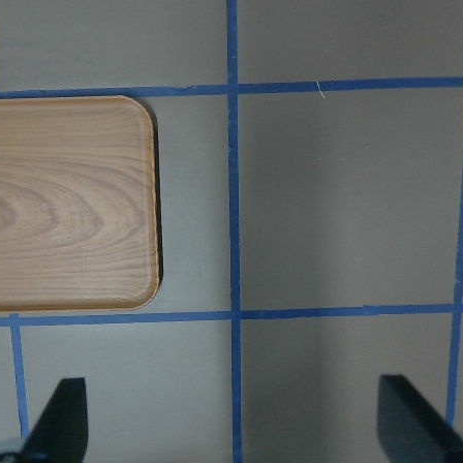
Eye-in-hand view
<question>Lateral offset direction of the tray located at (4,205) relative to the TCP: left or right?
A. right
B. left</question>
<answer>B. left</answer>
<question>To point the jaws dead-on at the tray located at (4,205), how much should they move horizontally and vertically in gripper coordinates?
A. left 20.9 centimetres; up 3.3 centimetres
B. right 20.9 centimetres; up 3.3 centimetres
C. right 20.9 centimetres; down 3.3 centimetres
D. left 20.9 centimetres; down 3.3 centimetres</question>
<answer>A. left 20.9 centimetres; up 3.3 centimetres</answer>
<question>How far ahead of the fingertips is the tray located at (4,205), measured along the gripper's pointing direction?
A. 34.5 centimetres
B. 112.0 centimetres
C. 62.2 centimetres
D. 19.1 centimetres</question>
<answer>A. 34.5 centimetres</answer>
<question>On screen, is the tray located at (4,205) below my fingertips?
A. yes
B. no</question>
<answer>B. no</answer>
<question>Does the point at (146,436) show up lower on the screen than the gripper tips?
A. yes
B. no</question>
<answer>A. yes</answer>
